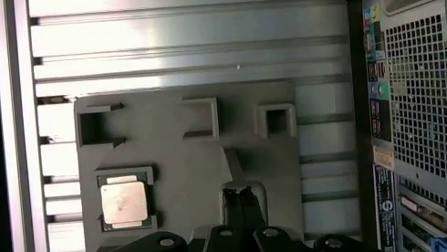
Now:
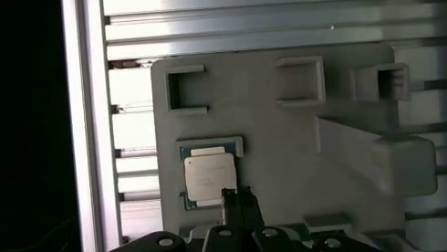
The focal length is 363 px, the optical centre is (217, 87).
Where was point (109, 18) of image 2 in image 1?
[38, 59]
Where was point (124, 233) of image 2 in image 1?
[52, 251]
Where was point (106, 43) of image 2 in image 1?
[35, 81]
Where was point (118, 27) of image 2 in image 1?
[46, 67]
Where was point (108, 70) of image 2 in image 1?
[37, 106]
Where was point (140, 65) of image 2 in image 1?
[68, 100]
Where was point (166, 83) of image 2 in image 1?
[79, 122]
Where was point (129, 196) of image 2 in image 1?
[57, 218]
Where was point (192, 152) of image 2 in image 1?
[108, 180]
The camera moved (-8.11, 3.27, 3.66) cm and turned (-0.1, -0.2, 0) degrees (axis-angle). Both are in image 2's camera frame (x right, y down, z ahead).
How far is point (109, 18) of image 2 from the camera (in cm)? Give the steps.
Match in image 1: (38, 59)
Lens distortion: small
Without the rotation = (38, 59) rotated by (0.1, 0.2, 0) degrees = (40, 58)
Parallax in x = 40 - 109 = -69 px
Pixels from centre = 40 - 217 = -177 px
Depth = (focal length × move right - pixels from centre × move ahead) / parallax = (363 × (-8.11) - (-177) × 3.66) / (-69) = (-2943.93 - (-647.82)) / (-69) = -2296.11 / (-69) = 33.3 cm
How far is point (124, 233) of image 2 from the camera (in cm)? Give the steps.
Match in image 1: (52, 251)
Lens distortion: small
Without the rotation = (52, 251) rotated by (0.1, 0.2, 0) degrees = (54, 250)
Parallax in x = 54 - 124 = -70 px
Pixels from centre = 54 - 217 = -163 px
Depth = (focal length × move right - pixels from centre × move ahead) / parallax = (363 × (-8.11) - (-163) × 3.66) / (-70) = (-2943.93 - (-596.58)) / (-70) = -2347.35 / (-70) = 33.5 cm
